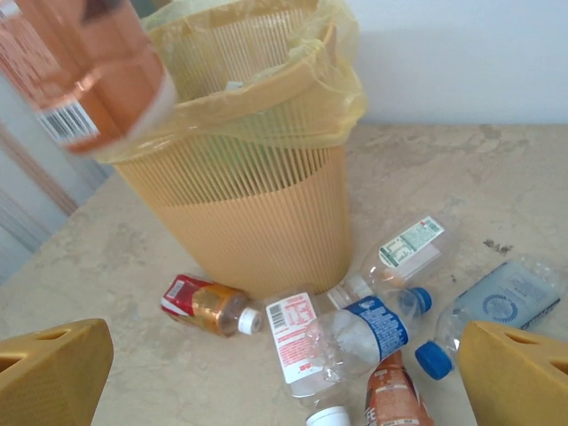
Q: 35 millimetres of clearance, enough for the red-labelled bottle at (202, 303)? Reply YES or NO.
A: NO
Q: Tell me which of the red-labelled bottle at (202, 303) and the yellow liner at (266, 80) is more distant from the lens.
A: the red-labelled bottle
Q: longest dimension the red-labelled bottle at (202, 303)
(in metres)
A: 0.126 metres
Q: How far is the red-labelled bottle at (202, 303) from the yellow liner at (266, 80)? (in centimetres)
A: 28.9 centimetres
